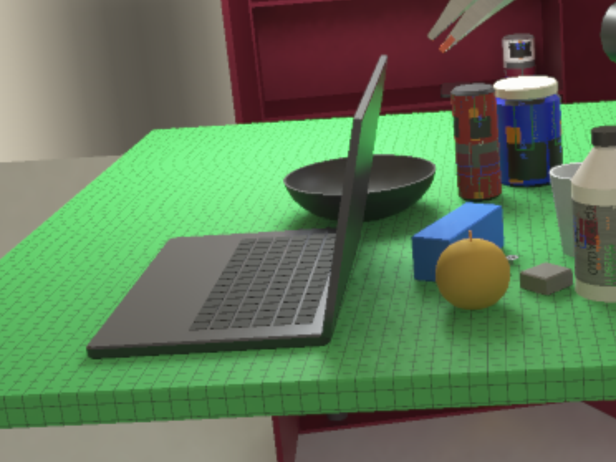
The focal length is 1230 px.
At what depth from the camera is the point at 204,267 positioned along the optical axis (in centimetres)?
128.6

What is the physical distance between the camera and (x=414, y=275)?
47.75 inches

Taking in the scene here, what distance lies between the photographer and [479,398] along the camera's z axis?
3.256 ft

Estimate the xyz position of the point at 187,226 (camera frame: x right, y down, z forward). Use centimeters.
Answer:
(-14.1, -0.6, 148.4)

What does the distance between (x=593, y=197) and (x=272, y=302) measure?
313mm

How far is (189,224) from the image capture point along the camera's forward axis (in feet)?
4.888

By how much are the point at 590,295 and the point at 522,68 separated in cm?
181.6

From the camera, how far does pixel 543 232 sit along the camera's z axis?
1.317 m

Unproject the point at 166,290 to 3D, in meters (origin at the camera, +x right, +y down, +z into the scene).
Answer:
(-0.138, 0.058, 1.229)

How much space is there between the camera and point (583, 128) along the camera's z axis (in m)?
1.766

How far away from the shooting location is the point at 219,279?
1.242m

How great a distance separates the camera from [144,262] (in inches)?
53.69

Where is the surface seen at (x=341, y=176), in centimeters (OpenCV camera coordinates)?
(4.2, -6.8, 152.6)

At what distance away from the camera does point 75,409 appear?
104.6 centimetres
